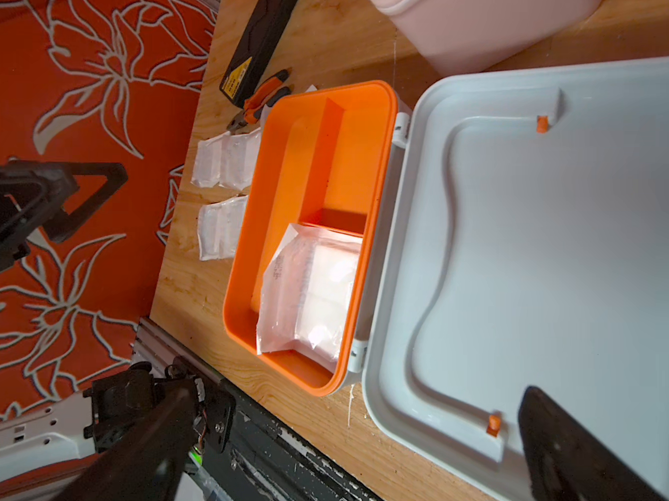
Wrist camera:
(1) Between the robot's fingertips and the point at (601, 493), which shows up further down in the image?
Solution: the point at (601, 493)
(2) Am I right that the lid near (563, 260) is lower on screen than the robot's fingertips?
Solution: no
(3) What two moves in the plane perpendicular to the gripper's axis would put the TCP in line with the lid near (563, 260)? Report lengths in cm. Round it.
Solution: right 12 and down 2
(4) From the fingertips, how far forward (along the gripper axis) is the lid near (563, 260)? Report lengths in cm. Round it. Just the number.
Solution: 10
